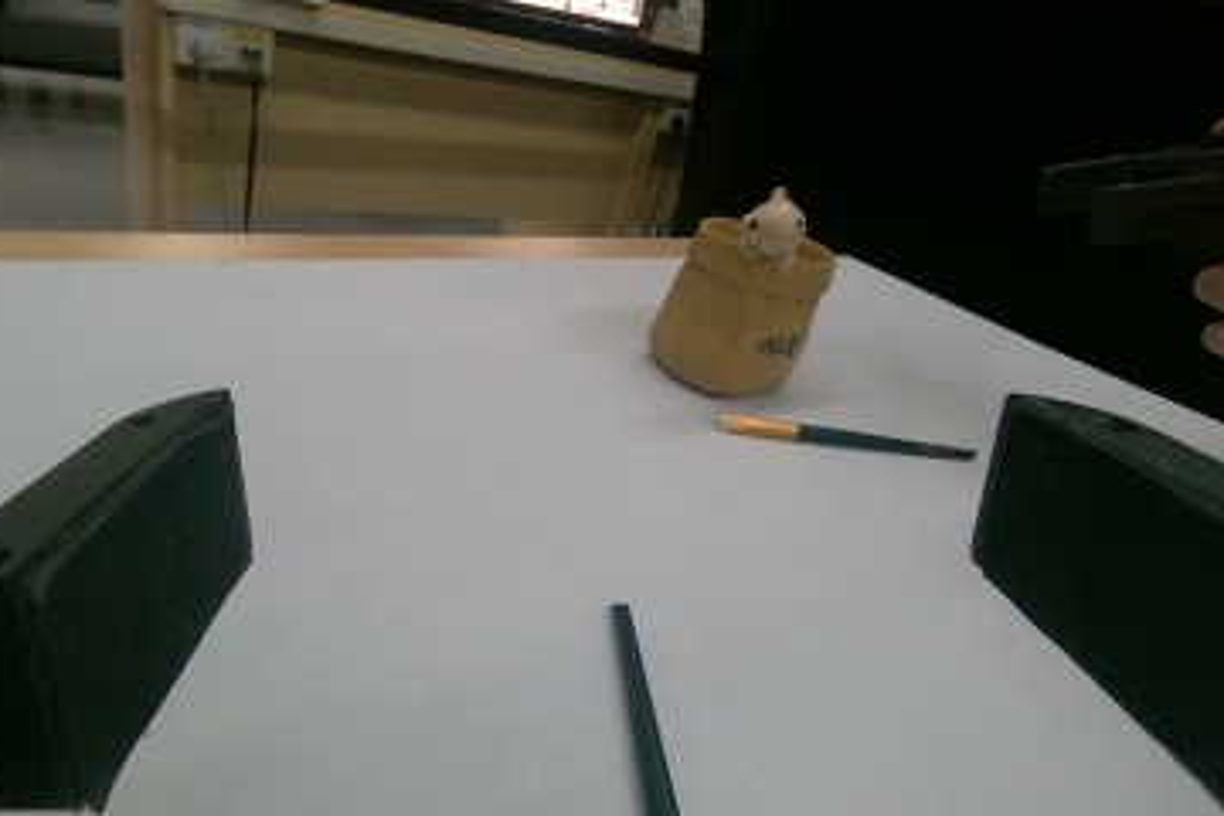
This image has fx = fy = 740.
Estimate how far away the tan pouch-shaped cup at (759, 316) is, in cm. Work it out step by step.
Actual size ≈ 7.6 cm
Opposite edges: (678, 278), (807, 339)
Size in pixels = √((807 − 678)² + (339 − 278)²) = 143 px
Depth = focal length × actual size / size in pixels = 740 × 7.6 / 143 = 39.3 cm
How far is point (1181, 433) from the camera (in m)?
0.490
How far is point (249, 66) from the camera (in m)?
1.414
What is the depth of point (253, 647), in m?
0.193
